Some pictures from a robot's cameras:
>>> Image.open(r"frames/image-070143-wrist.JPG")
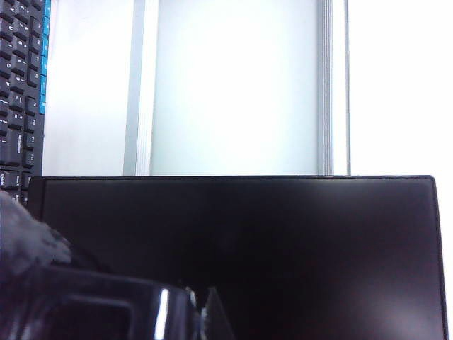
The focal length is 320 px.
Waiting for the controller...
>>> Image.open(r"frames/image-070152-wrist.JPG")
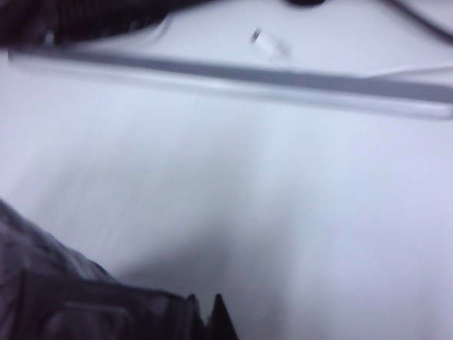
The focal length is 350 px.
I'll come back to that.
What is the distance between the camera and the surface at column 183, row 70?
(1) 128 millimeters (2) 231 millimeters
(2) 231 millimeters
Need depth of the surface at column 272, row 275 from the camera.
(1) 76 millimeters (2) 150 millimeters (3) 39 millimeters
(2) 150 millimeters
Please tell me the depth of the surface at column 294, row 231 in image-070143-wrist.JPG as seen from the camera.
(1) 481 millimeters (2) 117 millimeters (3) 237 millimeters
(3) 237 millimeters
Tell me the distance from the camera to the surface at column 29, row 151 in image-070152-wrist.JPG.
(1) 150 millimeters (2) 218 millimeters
(2) 218 millimeters
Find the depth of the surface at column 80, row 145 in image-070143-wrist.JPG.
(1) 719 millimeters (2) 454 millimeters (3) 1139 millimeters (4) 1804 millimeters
(2) 454 millimeters
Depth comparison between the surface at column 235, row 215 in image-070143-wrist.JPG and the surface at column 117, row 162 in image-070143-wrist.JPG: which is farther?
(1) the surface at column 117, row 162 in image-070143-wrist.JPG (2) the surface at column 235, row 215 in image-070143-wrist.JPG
(1) the surface at column 117, row 162 in image-070143-wrist.JPG
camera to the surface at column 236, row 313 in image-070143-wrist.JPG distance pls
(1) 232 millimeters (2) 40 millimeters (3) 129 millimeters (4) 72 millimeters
(1) 232 millimeters
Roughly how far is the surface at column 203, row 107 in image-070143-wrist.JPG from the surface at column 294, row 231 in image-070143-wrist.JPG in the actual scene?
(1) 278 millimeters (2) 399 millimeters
(1) 278 millimeters
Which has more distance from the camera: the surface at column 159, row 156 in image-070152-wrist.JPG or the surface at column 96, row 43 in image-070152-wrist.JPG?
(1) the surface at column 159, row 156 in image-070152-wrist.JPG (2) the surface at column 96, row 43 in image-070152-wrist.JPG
(2) the surface at column 96, row 43 in image-070152-wrist.JPG
